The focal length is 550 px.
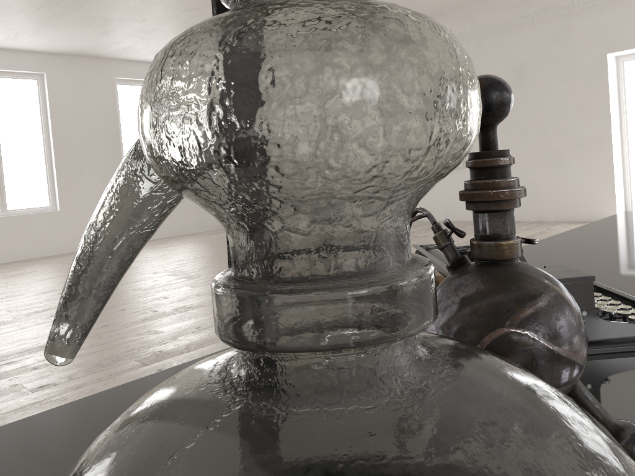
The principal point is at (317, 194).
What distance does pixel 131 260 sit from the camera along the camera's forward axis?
0.22 m

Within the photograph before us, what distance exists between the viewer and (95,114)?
36.1 ft

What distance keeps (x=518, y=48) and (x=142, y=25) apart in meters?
6.35

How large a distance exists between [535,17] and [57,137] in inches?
350

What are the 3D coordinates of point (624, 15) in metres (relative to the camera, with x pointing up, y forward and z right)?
(2.68, 8.20, 4.60)

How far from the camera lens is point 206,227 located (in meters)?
12.7

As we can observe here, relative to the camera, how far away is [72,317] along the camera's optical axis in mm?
222

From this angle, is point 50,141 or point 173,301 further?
point 50,141

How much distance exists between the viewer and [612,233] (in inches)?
63.6

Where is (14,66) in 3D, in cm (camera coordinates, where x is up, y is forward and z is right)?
(233, 997, -551)

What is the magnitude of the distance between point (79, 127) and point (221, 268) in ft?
17.9

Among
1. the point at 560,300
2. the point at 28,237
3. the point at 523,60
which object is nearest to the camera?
the point at 560,300

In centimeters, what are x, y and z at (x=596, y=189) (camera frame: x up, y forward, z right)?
(7, 868, 442)

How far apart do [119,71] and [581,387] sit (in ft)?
39.7

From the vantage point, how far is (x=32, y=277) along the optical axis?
7673 millimetres

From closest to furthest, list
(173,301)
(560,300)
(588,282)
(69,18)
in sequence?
(560,300) < (588,282) < (173,301) < (69,18)

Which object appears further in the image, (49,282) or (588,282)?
(49,282)

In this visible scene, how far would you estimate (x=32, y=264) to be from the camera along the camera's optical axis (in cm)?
922

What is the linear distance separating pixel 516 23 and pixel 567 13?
832mm

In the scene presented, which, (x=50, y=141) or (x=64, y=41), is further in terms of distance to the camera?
(x=50, y=141)

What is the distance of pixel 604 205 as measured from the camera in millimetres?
8619

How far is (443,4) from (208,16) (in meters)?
3.95

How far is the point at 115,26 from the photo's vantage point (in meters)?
9.03
